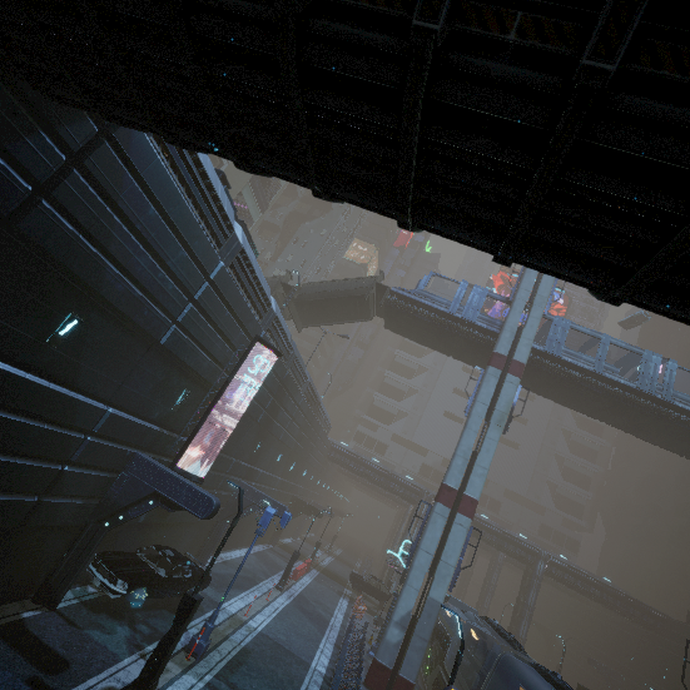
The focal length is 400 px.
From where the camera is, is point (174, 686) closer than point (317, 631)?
Yes

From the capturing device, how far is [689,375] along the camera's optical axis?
70827mm

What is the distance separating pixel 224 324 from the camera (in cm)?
1645

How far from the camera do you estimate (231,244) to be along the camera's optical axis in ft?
50.0

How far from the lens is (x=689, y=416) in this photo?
81.5ft

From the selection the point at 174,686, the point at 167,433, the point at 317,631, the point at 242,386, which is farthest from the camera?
the point at 317,631

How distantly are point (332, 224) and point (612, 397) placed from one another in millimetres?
44128

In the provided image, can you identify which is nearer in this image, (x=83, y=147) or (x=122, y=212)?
(x=83, y=147)

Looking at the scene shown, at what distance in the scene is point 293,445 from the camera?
34.2 meters

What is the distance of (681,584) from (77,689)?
268 feet

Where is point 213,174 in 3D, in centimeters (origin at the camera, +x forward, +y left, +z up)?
(1337, 443, 578)

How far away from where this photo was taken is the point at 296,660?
18949 millimetres

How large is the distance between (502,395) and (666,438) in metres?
12.8

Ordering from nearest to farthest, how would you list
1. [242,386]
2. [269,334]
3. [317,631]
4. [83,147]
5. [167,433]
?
[83,147], [167,433], [242,386], [269,334], [317,631]

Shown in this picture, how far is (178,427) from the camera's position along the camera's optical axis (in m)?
17.0

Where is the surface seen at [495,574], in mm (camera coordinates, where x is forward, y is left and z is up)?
(57285, -21111, -31897)

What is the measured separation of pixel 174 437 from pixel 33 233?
1031 cm

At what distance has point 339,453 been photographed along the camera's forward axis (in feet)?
166

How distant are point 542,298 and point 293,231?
46171mm

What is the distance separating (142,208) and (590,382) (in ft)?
89.9

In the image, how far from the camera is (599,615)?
2081 inches

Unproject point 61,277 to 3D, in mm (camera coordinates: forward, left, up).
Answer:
(9533, 6626, 1615)

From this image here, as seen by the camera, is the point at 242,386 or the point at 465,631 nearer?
the point at 242,386
